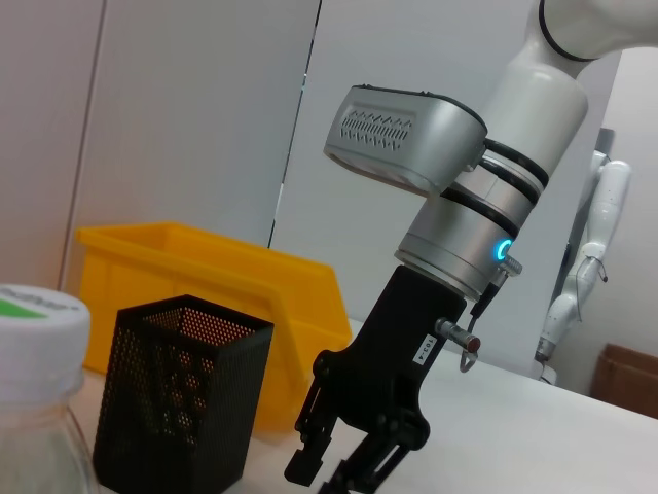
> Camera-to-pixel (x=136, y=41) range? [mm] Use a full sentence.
The distance between the camera and pixel (x=136, y=41) comes out to 586 millimeters.
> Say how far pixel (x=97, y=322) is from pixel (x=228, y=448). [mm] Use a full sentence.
The vector from pixel (x=97, y=322) to pixel (x=228, y=448) has a length of 198 millimeters.
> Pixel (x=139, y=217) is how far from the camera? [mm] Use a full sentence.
Relative to the camera, pixel (x=139, y=217) sits at a depth of 653 millimeters.
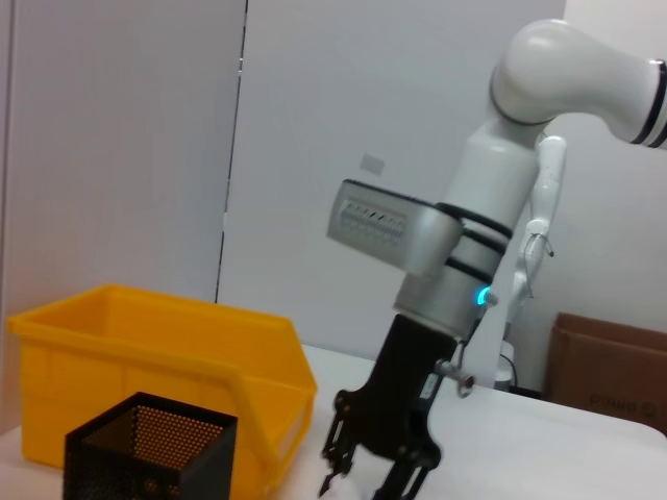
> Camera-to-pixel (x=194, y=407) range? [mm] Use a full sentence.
The distance between the camera and pixel (x=194, y=407) comes out to 401 millimeters.
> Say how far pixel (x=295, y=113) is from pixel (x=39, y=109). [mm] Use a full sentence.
The vector from pixel (x=295, y=113) to pixel (x=39, y=109) has a length of 386 millimeters.
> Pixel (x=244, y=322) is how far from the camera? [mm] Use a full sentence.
Relative to the camera, pixel (x=244, y=322) sits at a depth of 578 millimeters.
